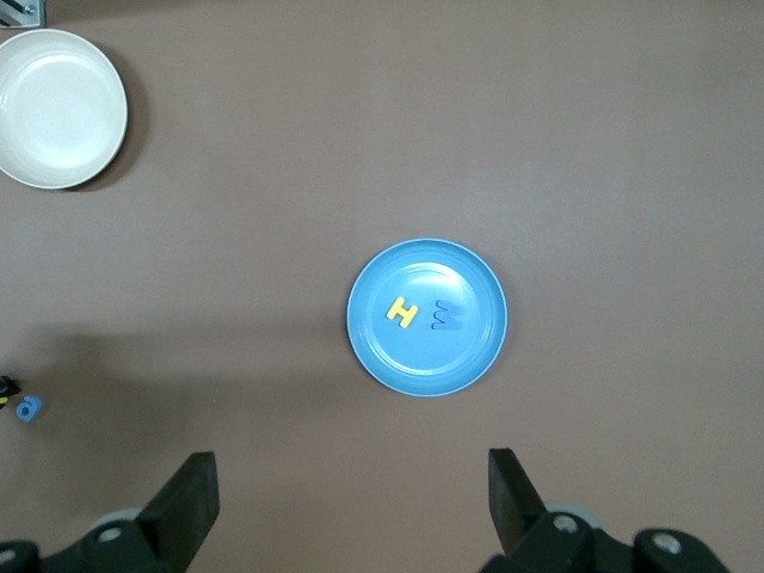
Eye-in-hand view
left or right of the jaws: the blue plate near x=427, y=316 Answer: right
Compute the distance along the gripper's forward axis from the finger tips to the blue plate near x=427, y=316. Use metres. Leave out the unit. Answer: 0.424
